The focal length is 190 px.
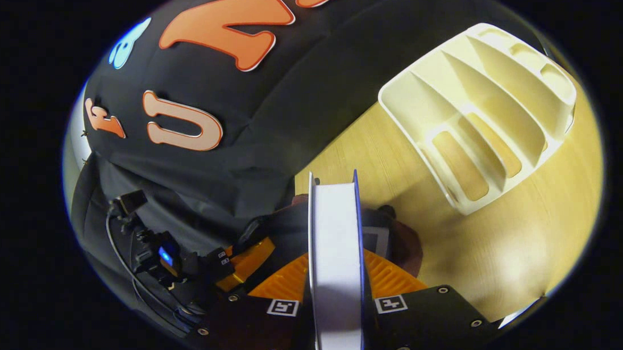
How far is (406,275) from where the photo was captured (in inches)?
3.26

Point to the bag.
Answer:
(402, 238)

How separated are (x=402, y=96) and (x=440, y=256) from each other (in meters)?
0.353

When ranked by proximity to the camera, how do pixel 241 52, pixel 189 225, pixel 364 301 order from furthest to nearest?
pixel 189 225, pixel 241 52, pixel 364 301

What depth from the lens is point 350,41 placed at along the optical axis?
0.291 metres

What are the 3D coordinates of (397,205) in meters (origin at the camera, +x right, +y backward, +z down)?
(0.195, -0.382, 0.080)

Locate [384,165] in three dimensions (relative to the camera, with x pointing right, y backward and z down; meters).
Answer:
(0.189, -0.446, -0.029)

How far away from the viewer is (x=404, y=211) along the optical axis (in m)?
0.362

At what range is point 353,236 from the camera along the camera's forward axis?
10.8cm

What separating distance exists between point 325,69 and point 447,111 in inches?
11.49

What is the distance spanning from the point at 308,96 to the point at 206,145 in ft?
1.305

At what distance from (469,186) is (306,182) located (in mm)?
578

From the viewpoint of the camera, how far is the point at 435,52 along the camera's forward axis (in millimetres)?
179

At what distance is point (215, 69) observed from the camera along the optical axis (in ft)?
0.983

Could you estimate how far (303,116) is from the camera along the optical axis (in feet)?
1.626

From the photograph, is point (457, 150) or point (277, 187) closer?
point (457, 150)

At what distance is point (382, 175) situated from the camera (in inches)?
17.51

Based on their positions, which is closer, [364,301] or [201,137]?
[364,301]
